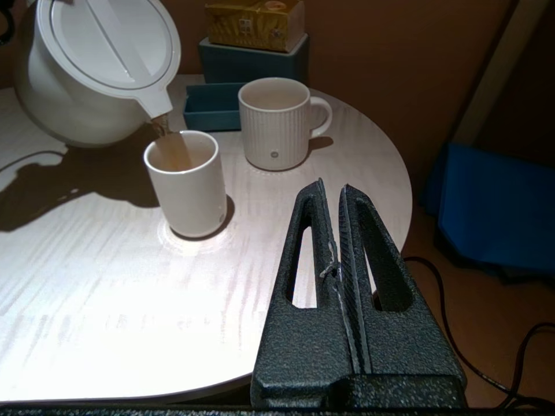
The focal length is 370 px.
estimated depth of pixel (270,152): 474 mm.
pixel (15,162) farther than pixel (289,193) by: 80 mm.
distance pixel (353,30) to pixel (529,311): 598 mm.
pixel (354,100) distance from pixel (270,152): 374 mm.
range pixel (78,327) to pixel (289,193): 262 mm.
